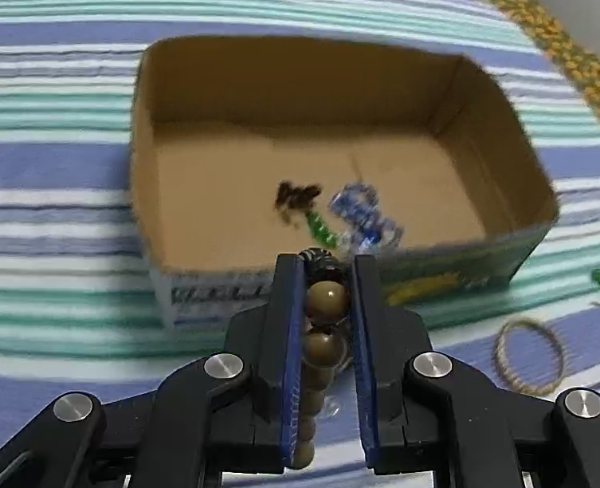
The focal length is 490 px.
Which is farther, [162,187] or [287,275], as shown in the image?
[162,187]

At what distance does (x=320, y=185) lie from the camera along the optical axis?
16.27 inches

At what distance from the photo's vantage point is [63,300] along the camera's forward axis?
0.303 metres

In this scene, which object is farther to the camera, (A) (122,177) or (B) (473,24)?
(B) (473,24)

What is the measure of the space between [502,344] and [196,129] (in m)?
0.308

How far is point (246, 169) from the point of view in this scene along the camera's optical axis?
1.334 ft

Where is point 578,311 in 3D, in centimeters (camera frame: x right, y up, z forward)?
(24.0, -6.9, 38.0)

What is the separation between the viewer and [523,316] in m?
0.368

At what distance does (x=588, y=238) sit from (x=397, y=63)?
26.0 cm

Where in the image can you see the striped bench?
[8, 336]

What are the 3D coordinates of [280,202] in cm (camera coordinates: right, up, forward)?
(-1.6, 3.2, 39.0)

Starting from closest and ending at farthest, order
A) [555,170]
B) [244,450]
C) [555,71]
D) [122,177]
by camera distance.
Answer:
[244,450] < [122,177] < [555,170] < [555,71]

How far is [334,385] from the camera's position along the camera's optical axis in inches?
12.34

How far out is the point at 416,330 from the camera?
0.308ft

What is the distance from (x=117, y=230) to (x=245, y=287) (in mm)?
128

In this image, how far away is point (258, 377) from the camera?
7.9 cm

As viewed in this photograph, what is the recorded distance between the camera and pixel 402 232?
0.397 metres

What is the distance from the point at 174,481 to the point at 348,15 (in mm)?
647
